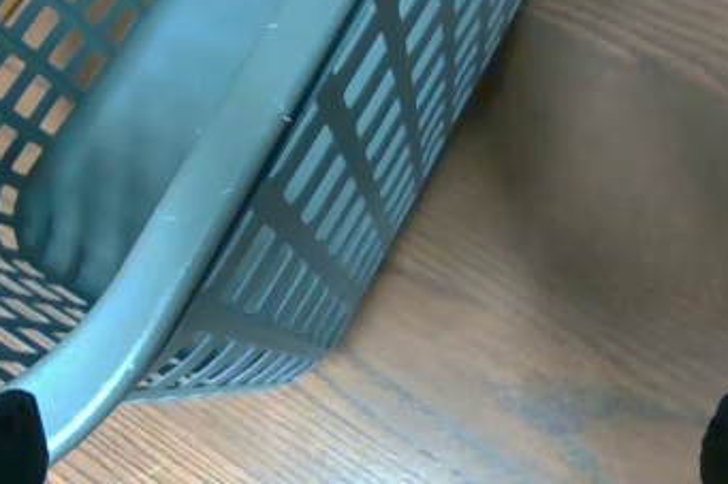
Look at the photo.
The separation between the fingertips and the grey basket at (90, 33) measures 41.2 cm.
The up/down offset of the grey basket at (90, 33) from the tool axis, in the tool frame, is 3.4 cm down.
